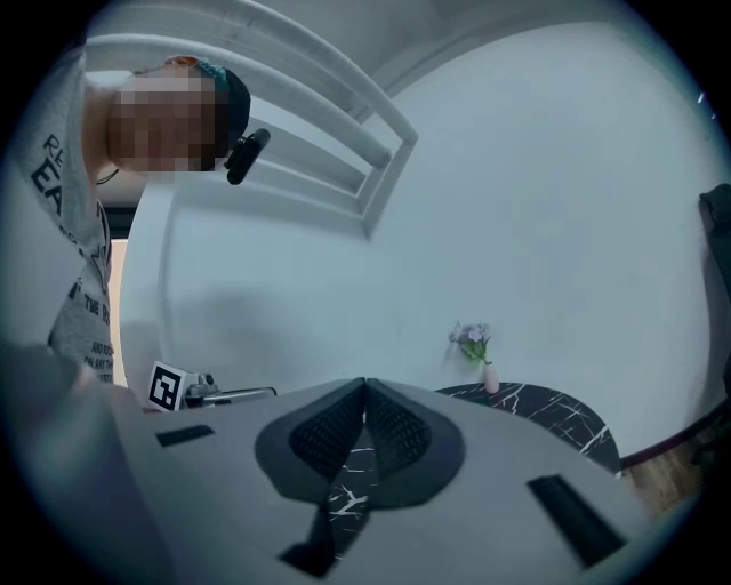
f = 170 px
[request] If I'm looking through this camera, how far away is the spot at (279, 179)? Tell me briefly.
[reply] 26.1 inches or so.
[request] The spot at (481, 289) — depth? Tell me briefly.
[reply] Roughly 25.2 inches from the viewpoint.
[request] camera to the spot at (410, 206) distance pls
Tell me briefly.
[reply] About 32.6 inches.
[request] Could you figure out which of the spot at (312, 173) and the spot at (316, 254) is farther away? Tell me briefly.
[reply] The spot at (312, 173), it's more distant.
